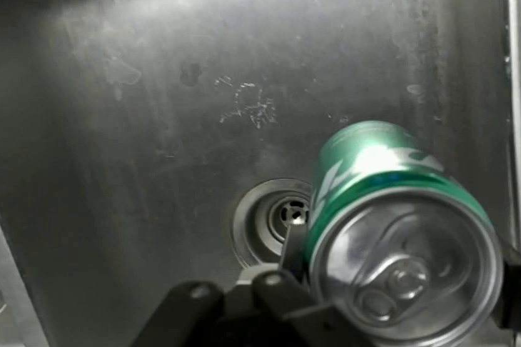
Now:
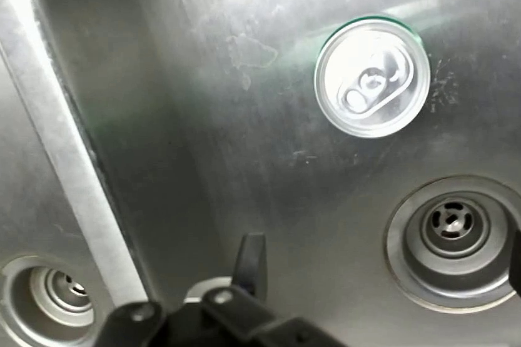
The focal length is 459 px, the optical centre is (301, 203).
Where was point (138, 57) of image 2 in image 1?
[27, 71]
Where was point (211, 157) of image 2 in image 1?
[92, 152]
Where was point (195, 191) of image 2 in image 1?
[77, 178]
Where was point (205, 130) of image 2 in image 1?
[87, 131]
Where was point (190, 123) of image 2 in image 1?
[75, 124]
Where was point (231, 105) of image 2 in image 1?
[108, 112]
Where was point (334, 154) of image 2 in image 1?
[187, 155]
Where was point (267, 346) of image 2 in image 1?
on the gripper
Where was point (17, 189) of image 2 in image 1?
out of view
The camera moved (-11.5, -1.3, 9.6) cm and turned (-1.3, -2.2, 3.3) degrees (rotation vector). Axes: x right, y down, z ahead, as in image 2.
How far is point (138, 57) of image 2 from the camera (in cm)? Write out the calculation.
Same point in image 1: (27, 71)
Lens distortion: small
With the camera's turn undone = (27, 71) rotated by (1.3, 2.2, -3.3) degrees = (41, 78)
Parallax in x = 41 - 138 = -97 px
Pixels from centre = 41 - 301 = -260 px
Depth = (focal length * move right - pixels from centre * move ahead) / parallax = (459 * (-11.5) - (-260) * 9.6) / (-97) = (-5278.5 - (-2496)) / (-97) = -2782.5 / (-97) = 28.7 cm
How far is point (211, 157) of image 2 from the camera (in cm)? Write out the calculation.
Same point in image 1: (92, 152)
Lens distortion: small
With the camera's turn undone = (92, 152) rotated by (1.3, 2.2, -3.3) degrees = (110, 154)
Parallax in x = 110 - 211 = -101 px
Pixels from centre = 110 - 301 = -191 px
Depth = (focal length * move right - pixels from centre * move ahead) / parallax = (459 * (-11.5) - (-191) * 9.6) / (-101) = (-5278.5 - (-1833.6)) / (-101) = -3444.9 / (-101) = 34.1 cm
